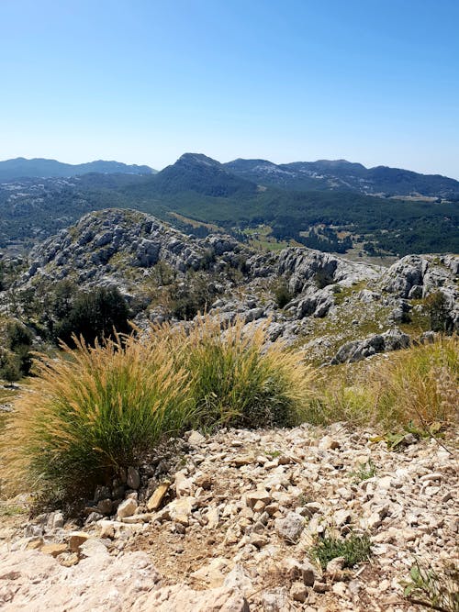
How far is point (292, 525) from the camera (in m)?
2.816
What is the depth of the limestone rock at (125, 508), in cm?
349.0
